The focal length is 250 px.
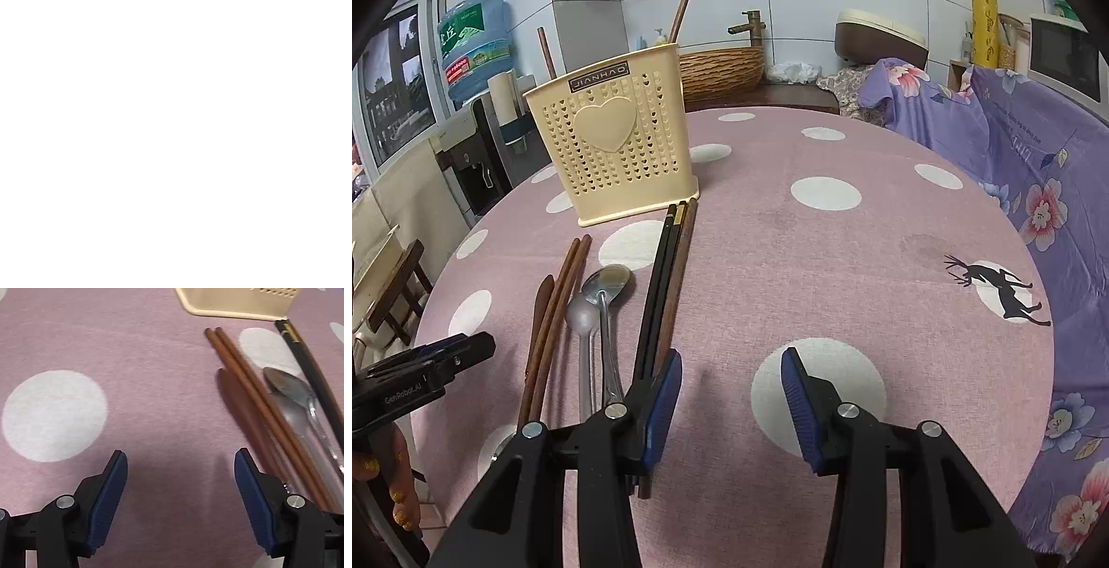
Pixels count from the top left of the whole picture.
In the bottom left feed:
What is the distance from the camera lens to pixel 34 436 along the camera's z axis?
0.429 feet

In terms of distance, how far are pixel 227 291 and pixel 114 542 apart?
22.4cm

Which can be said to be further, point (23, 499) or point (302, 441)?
point (302, 441)

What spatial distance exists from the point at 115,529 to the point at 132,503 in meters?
0.017

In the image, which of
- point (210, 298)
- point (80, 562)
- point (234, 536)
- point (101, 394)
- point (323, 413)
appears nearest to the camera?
point (80, 562)

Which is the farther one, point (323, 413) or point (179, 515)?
point (323, 413)

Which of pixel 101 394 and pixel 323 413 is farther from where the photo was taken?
pixel 323 413

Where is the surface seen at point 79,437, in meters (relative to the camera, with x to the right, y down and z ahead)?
(-0.054, 0.006, 0.137)

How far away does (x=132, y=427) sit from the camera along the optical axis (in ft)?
0.485

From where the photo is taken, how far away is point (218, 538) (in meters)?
0.123

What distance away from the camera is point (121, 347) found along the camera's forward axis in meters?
0.180

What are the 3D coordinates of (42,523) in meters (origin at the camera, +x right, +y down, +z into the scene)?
(-0.040, 0.031, 0.066)

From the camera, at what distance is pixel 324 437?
0.172m

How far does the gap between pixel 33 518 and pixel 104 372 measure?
0.117m

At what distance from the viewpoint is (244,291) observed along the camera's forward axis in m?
0.207

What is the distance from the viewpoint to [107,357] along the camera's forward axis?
173 millimetres

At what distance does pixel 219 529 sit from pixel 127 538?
0.049 m

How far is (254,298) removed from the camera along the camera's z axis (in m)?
0.217

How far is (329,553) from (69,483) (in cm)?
15.9

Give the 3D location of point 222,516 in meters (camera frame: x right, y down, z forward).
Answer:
(0.027, 0.050, 0.130)

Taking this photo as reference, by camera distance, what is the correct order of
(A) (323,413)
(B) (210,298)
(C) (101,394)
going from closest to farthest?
1. (C) (101,394)
2. (A) (323,413)
3. (B) (210,298)

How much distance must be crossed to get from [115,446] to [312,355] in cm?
21.3

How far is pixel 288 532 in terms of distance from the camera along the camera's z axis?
6.6 cm
